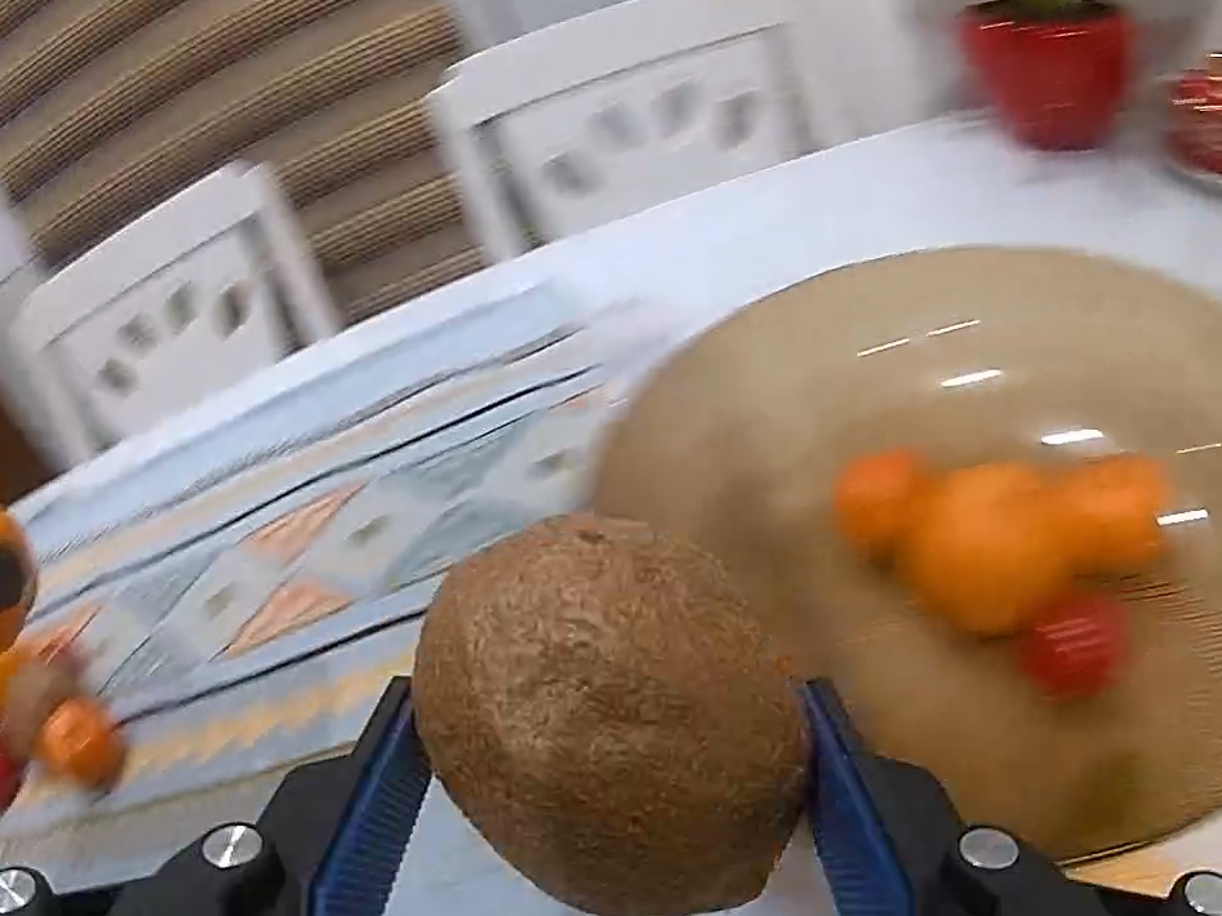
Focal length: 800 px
Q1. Suppose the large orange seen at [982, 555] and the brown kiwi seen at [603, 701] were aligned directly in front of the lens, one behind the other. Which would be hidden, the brown kiwi or the large orange seen at [982, 555]? Answer in JSON.
A1. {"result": "the large orange"}

Q2. If the camera may only move in a straight line, which of the small red fruit seen at [1075, 643] or the brown kiwi is the shorter trip to bump? Answer in JSON.
A2. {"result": "the brown kiwi"}

Q3. If the photo were mistakenly rotated 180 degrees and then flipped left-to-right, which side of centre would the small red fruit seen at [1075, 643] be on, right or left? Answer in JSON.
A3. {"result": "right"}

Q4. Is the list [the brown kiwi, the large orange seen at [982, 555]] already sorted by image x from largest to smallest, with x growing rightward? Answer in JSON.
A4. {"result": "no"}

Q5. Where should a robot be, right or left of the small red fruit seen at [1075, 643], to push it away from the side edge of the picture it's nearest? Answer in JSON.
A5. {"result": "right"}

Q6. In the camera image, which way does the gripper travel when it goes straight from the large orange seen at [982, 555] over to the brown kiwi: right or left? Answer in JSON.
A6. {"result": "left"}

